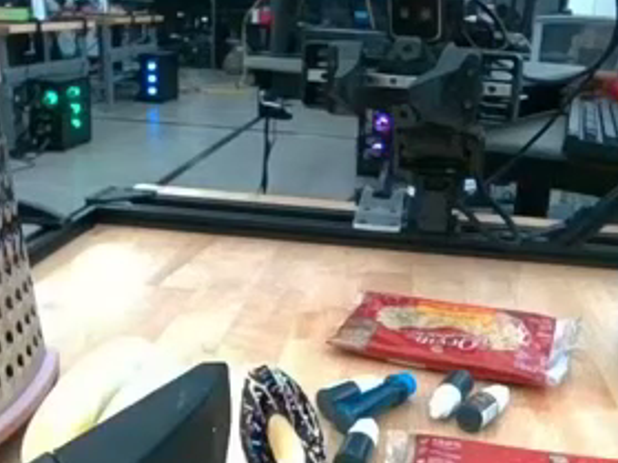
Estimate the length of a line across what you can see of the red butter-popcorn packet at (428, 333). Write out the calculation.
Real size ~ 17.2 cm
Edge pixels: (345, 321), (570, 356)
Size in pixels = sqrt((570 - 345)**2 + (356 - 321)**2) = 228 px
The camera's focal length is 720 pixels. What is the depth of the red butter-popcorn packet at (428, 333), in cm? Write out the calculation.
Depth = focal length * real size / size in pixels = 720 * 17.2 / 228 = 54.3 cm
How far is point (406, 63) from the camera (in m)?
0.586
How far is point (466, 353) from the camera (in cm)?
51.0
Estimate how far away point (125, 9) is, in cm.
502.1
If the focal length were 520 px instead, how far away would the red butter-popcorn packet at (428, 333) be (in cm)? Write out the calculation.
Depth = focal length * real size / size in pixels = 520 * 17.2 / 228 = 39.2 cm
